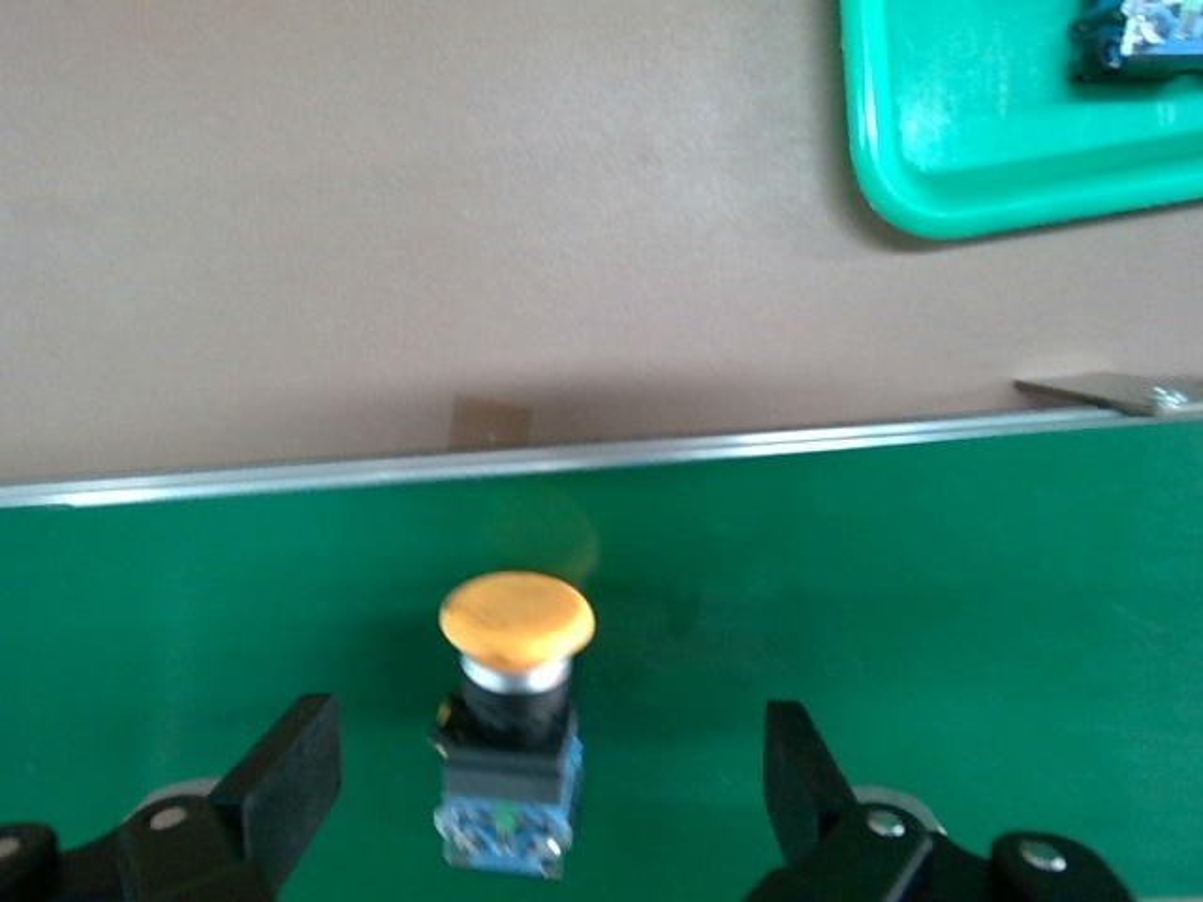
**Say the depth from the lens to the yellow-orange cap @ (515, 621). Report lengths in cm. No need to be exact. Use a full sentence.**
The yellow-orange cap @ (515, 621) has a depth from the camera of 18cm.

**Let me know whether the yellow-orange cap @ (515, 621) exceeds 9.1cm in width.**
Nope.

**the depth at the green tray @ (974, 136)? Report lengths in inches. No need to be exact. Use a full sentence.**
Seen from the camera, the green tray @ (974, 136) lies at a depth of 9in.

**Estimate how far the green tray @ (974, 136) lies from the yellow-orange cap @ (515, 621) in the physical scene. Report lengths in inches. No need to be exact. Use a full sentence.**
The yellow-orange cap @ (515, 621) and the green tray @ (974, 136) sit about 8in from each other.

